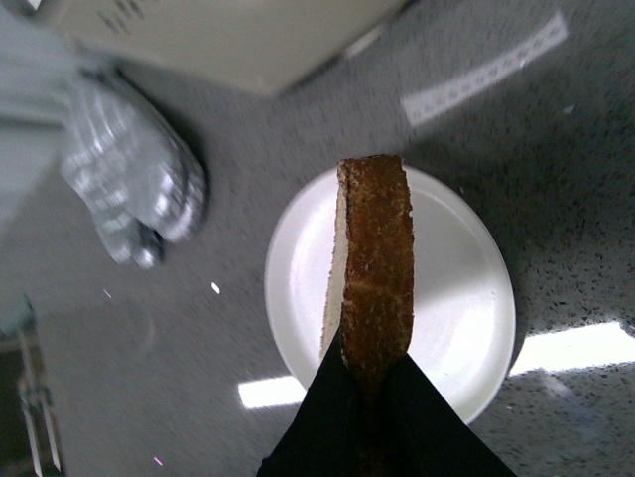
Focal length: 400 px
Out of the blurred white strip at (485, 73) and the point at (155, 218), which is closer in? blurred white strip at (485, 73)
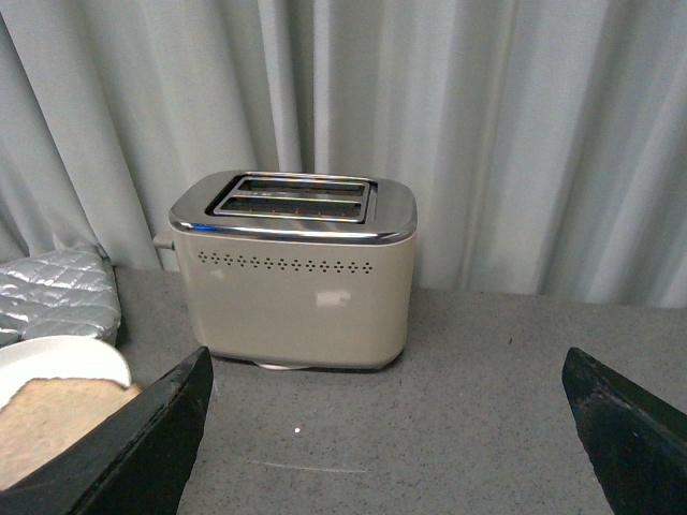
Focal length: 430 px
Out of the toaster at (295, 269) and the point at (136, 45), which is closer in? toaster at (295, 269)
